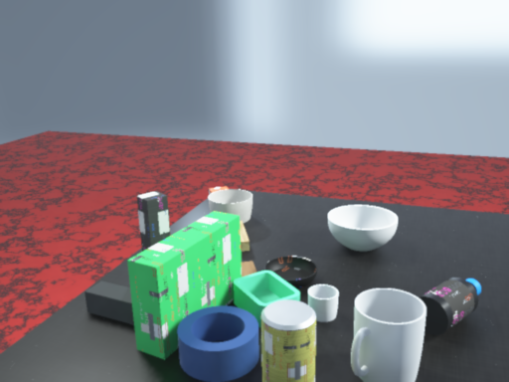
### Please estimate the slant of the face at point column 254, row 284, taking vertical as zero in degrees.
0 deg.

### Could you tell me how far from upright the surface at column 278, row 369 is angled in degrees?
0 deg.

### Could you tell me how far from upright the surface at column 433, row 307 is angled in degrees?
1 deg.

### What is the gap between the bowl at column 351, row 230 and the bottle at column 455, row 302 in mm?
192 mm.

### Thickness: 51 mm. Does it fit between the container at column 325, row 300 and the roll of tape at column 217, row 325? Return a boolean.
True

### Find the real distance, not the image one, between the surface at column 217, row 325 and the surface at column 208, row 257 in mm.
104 mm.

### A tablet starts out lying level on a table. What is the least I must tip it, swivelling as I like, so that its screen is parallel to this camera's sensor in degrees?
72 deg.

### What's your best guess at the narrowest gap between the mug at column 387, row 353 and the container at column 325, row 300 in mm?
92 mm.

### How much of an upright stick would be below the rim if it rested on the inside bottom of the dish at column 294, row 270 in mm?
20 mm.

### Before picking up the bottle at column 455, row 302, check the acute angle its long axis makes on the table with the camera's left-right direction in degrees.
41 deg.

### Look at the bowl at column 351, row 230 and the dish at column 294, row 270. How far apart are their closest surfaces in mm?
101 mm.

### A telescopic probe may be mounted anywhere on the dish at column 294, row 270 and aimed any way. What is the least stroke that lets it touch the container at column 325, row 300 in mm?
58 mm.

